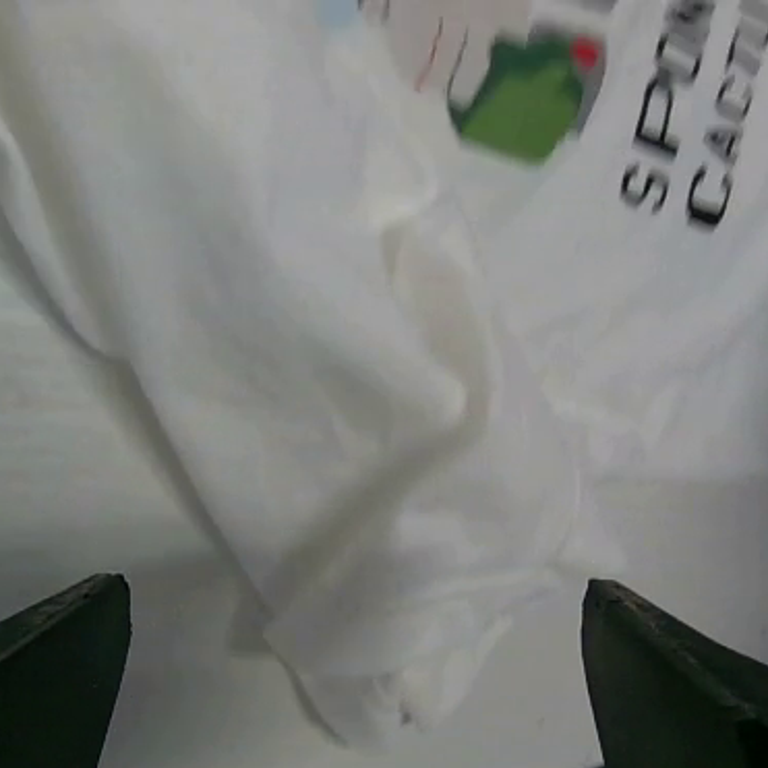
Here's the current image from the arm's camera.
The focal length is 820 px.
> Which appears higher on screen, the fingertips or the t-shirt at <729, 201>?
the t-shirt at <729, 201>
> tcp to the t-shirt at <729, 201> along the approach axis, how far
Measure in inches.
approximately 7 in
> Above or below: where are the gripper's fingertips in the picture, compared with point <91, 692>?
above
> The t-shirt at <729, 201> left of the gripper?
no
